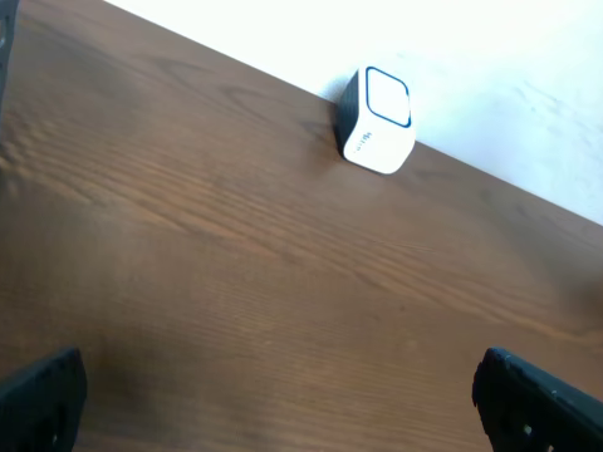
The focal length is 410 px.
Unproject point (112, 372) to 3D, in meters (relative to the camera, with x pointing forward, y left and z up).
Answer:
(0.228, 0.109, -0.084)

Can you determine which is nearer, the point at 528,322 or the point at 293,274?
the point at 293,274

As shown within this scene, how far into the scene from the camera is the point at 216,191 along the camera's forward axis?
0.369 m

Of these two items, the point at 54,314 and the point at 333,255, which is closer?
the point at 54,314

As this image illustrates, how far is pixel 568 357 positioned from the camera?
477 millimetres

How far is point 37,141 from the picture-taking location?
1.002 ft

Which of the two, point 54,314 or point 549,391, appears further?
point 54,314

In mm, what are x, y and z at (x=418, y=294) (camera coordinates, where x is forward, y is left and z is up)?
(416, -117, -69)

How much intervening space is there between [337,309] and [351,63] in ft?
1.235

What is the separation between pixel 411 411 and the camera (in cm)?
31.8

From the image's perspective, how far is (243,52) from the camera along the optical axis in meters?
0.551

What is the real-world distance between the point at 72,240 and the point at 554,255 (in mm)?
664

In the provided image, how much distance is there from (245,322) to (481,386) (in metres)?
0.221

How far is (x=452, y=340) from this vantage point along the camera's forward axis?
15.61 inches

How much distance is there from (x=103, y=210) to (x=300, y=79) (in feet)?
1.245

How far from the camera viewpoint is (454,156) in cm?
69.9

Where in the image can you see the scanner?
(378, 103)

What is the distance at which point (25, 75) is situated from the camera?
13.55 inches
